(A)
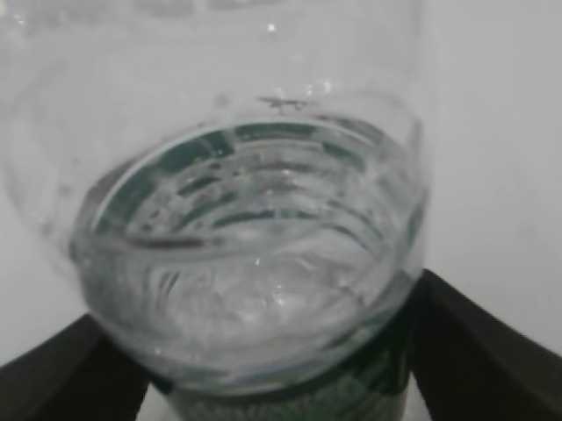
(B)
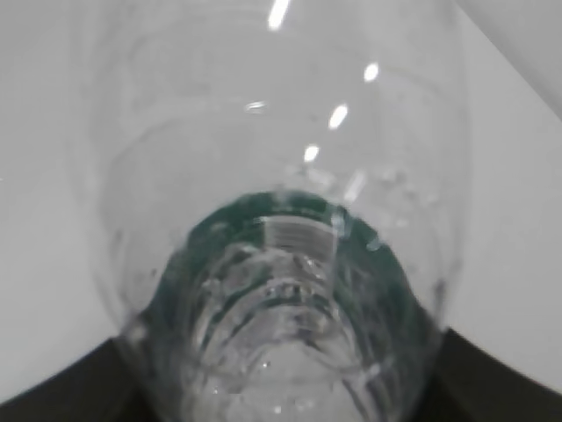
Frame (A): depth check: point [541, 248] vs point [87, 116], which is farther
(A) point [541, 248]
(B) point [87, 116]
(B) point [87, 116]
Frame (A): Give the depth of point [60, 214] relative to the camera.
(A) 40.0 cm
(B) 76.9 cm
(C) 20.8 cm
(C) 20.8 cm
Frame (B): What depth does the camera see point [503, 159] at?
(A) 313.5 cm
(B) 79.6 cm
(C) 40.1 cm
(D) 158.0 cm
(C) 40.1 cm
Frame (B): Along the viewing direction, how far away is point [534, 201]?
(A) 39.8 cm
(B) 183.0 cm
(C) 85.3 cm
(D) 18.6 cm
(A) 39.8 cm
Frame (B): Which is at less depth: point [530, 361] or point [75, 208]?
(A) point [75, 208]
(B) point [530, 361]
(A) point [75, 208]
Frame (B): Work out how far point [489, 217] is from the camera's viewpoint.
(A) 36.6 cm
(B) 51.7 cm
(A) 36.6 cm
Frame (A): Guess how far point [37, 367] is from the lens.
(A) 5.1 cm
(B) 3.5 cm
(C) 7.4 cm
(C) 7.4 cm
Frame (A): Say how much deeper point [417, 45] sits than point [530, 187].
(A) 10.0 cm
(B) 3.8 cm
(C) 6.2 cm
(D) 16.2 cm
(A) 10.0 cm
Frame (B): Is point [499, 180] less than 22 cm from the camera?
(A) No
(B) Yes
(A) No
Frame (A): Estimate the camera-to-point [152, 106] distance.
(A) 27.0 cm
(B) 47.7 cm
(A) 27.0 cm
